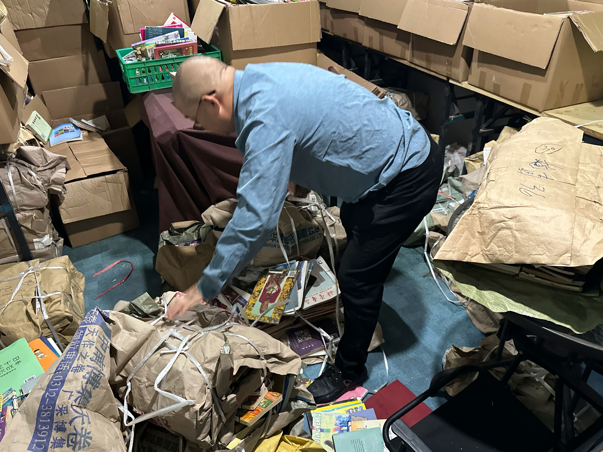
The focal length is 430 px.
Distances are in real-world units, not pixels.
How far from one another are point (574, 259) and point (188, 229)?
62.8 inches

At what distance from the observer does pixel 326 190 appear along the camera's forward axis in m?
1.43

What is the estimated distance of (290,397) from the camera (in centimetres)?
159

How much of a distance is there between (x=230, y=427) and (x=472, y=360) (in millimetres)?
995

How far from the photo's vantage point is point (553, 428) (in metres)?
1.36

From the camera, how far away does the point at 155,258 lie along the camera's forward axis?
7.95 feet

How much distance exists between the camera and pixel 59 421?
0.91 m

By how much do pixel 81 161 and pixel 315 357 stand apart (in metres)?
1.80

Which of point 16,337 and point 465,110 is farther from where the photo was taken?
point 465,110

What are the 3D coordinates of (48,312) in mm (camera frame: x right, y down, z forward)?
(-1041, 357, 1754)

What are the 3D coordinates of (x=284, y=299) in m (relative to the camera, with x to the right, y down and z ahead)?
(-0.07, 0.29, 1.69)

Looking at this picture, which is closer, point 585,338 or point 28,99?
point 585,338

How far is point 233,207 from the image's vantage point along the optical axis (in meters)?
1.93

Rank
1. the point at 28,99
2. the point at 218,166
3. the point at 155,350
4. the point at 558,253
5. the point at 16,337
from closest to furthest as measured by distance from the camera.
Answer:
the point at 558,253 → the point at 155,350 → the point at 16,337 → the point at 218,166 → the point at 28,99

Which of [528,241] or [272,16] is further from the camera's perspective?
[272,16]

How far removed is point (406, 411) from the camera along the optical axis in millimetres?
1345

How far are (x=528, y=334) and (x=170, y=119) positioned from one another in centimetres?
183

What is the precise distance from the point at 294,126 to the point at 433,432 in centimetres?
95

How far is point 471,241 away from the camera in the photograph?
3.26 ft

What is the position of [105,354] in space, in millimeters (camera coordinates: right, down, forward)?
(-497, 327, 1083)

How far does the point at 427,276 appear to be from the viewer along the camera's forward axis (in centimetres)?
227

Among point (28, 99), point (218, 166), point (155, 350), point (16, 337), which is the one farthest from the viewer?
point (28, 99)

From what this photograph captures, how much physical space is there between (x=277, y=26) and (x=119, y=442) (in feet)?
6.65
